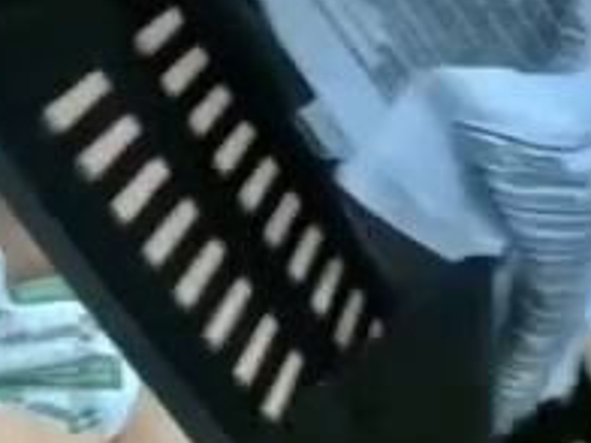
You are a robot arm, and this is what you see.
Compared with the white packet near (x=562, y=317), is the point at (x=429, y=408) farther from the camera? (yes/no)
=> No.
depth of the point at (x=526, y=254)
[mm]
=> 118 millimetres.
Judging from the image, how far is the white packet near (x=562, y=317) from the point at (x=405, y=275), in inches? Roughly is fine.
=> 2 inches.
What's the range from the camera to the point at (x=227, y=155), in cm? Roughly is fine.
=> 14 centimetres.
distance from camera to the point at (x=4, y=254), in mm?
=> 178 millimetres.
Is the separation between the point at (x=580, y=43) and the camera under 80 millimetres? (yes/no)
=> No.
